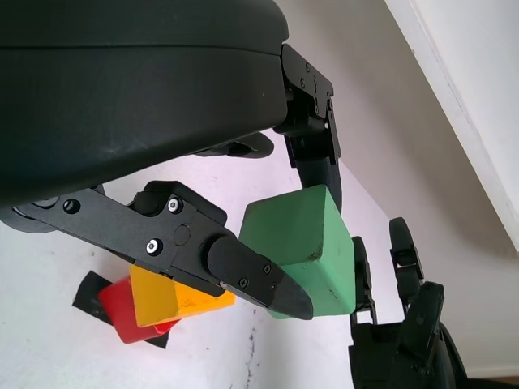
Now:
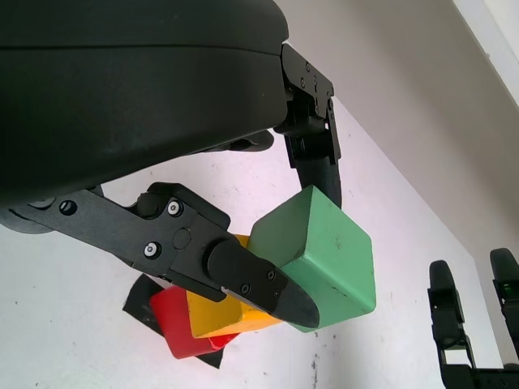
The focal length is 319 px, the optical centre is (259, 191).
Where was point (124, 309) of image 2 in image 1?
[74, 304]
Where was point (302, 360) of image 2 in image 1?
[241, 334]
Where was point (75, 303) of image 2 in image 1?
[26, 303]
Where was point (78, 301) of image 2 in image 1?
[28, 301]
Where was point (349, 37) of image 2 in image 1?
[291, 30]
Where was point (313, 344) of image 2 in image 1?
[251, 320]
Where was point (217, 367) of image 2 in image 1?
[164, 347]
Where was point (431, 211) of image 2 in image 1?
[364, 193]
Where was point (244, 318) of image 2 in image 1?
[182, 310]
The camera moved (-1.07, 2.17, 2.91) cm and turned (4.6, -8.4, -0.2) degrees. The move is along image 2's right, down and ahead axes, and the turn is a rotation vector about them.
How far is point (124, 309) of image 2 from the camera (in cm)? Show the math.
In image 1: (74, 304)
Lens distortion: small
With the camera's turn undone = (74, 304) rotated by (-4.6, 8.4, 0.2) degrees = (127, 324)
Shift in y = 324 - 309 = 15 px
Pixels from centre = 324 - 191 = 133 px
Depth = (focal length × move down - pixels from centre × move ahead) / shift = (319 × 2.17 - 133 × 2.91) / 15 = (692.23 - 387.03) / 15 = 305.2 / 15 = 20.3 cm
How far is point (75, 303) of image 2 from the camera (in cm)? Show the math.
In image 1: (26, 303)
Lens distortion: small
With the camera's turn undone = (26, 303) rotated by (-4.6, 8.4, 0.2) degrees = (85, 320)
Shift in y = 320 - 303 = 17 px
Pixels from centre = 320 - 191 = 129 px
Depth = (focal length × move down - pixels from centre × move ahead) / shift = (319 × 2.17 - 129 × 2.91) / 17 = (692.23 - 375.39) / 17 = 316.84 / 17 = 18.6 cm
